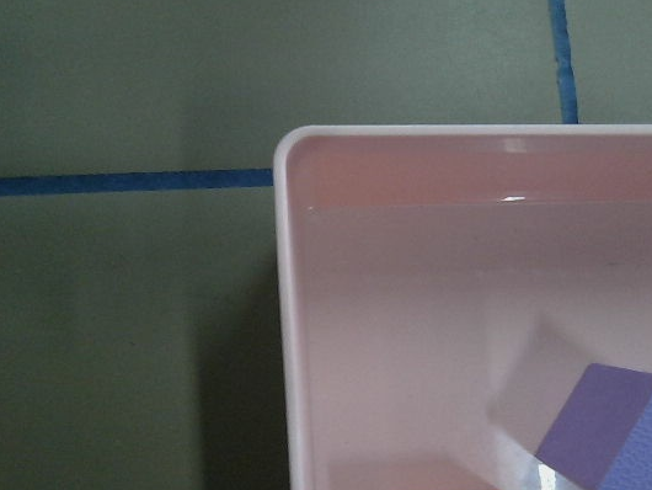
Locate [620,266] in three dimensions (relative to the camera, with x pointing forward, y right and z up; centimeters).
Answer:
(32.1, 16.6, -1.2)

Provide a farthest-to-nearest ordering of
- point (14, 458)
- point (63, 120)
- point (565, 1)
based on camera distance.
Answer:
1. point (565, 1)
2. point (63, 120)
3. point (14, 458)

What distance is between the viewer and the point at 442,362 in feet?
1.009

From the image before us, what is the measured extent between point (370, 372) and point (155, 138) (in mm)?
173

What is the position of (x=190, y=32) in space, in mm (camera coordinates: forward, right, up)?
(326, -76, 119)

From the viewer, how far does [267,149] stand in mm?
320

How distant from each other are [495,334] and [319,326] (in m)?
0.097

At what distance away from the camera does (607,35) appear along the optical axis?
1.120 feet

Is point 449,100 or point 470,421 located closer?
point 470,421

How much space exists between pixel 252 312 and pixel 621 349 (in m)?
0.205

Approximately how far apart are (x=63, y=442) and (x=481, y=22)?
32.7cm

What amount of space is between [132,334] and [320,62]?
18.3 cm

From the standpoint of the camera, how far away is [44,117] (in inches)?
12.41

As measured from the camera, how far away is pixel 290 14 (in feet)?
1.086

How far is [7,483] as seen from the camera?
29.1cm

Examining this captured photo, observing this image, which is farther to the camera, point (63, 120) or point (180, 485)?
point (63, 120)

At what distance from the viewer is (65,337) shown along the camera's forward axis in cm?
30.1

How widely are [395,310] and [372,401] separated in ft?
0.165

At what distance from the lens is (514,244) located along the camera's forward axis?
0.318 meters

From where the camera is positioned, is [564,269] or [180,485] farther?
[564,269]

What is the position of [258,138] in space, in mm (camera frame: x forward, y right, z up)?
(321, -37, 59)

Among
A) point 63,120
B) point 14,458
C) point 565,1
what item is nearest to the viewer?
point 14,458

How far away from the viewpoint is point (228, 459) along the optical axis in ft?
0.976
